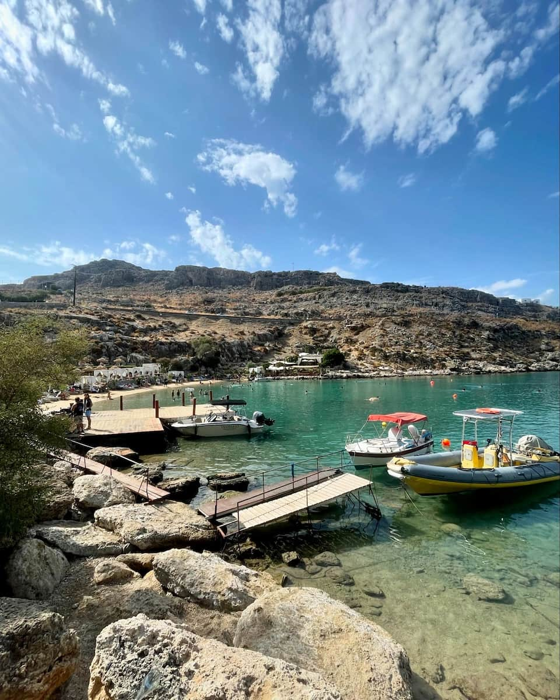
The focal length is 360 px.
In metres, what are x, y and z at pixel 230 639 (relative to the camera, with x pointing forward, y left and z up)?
(5.79, 0.80, -4.69)

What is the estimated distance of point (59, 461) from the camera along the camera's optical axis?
15672 millimetres

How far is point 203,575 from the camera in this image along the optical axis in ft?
23.5

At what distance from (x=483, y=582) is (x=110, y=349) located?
2725 inches

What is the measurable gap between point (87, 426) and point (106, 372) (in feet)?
105

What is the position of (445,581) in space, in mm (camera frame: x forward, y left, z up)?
(9734, -4517, -6317)

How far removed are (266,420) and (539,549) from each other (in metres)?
20.3

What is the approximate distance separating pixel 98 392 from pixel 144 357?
22413 mm

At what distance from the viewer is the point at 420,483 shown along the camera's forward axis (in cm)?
1487

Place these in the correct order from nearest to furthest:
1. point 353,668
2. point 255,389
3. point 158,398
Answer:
point 353,668, point 158,398, point 255,389

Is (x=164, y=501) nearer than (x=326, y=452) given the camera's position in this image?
Yes

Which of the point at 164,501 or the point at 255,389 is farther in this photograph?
the point at 255,389

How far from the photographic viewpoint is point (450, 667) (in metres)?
6.98

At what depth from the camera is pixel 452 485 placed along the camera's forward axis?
14.9m

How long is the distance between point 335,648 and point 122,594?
395 centimetres

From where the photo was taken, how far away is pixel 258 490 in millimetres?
14250

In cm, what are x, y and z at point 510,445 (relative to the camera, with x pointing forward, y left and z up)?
(1738, -1125, -465)

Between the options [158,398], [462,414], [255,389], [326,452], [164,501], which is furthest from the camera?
[255,389]

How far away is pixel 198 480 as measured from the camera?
1534 centimetres

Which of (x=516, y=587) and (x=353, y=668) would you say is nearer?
(x=353, y=668)

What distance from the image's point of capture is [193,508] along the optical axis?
12703 mm

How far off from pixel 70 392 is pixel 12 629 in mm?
48231

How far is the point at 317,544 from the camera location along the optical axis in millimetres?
11453
